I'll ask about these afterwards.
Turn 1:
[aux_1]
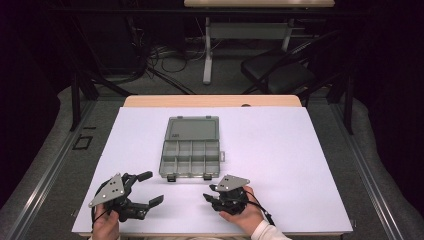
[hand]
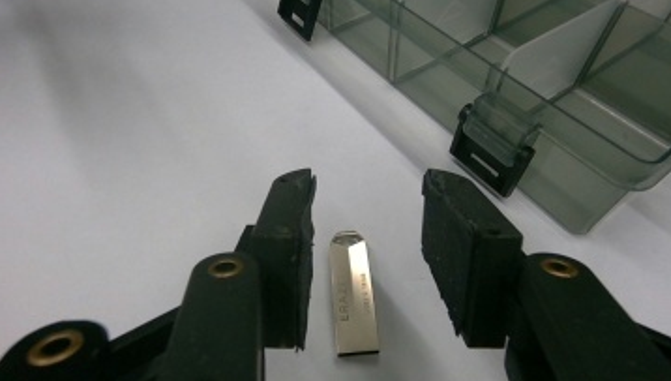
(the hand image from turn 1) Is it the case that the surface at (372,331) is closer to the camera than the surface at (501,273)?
Nope

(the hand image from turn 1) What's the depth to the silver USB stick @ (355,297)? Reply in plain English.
The range from the camera to the silver USB stick @ (355,297) is 12.4 cm.

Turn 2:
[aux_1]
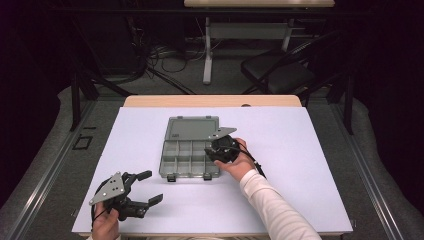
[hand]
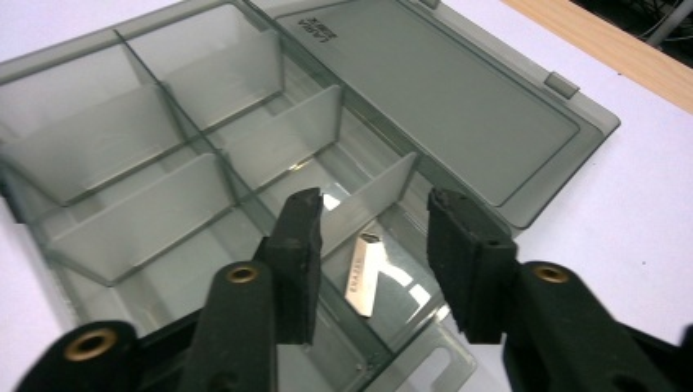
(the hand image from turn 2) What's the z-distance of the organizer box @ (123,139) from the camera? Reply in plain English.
The distance between the camera and the organizer box @ (123,139) comes out to 16.1 cm.

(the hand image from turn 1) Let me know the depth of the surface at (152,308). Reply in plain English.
The surface at (152,308) lies at roughly 12.7 cm from the camera.

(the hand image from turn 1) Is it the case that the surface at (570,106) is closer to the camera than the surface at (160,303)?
Nope

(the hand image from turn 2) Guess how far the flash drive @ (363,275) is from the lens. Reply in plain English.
By my estimate, the flash drive @ (363,275) is 15.5 cm from the camera.

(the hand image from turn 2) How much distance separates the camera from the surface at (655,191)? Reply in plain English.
The distance from the camera to the surface at (655,191) is 19.8 cm.

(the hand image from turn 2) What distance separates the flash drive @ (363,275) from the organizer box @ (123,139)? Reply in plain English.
The distance from the flash drive @ (363,275) to the organizer box @ (123,139) is 12.5 cm.

